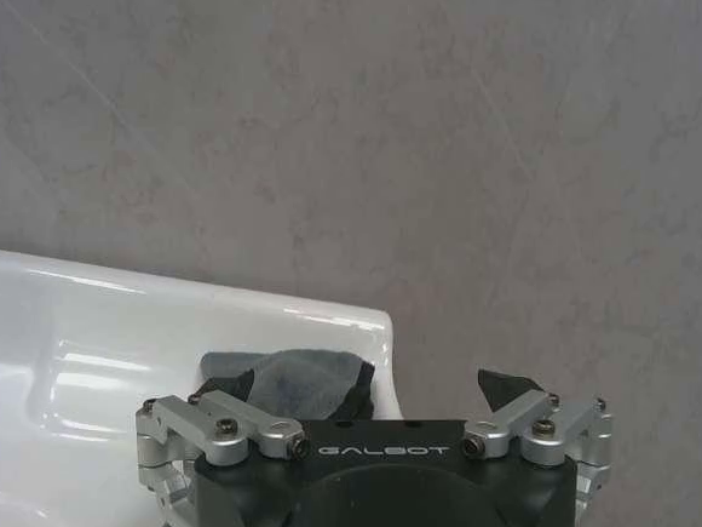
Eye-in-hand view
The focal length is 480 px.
> What's the 3D distance pixel <674, 276> to pixel <333, 321>?
281 millimeters
> Is pixel <87, 115> in excess of 100 millimeters from the lens? Yes or no?
yes
> Which one is closer to the lens, pixel <9, 374> or pixel <694, 368>, in this image?
pixel <9, 374>
> If I drew a straight line from pixel <189, 72> to pixel <76, 298>, how long would it be?
156 millimeters
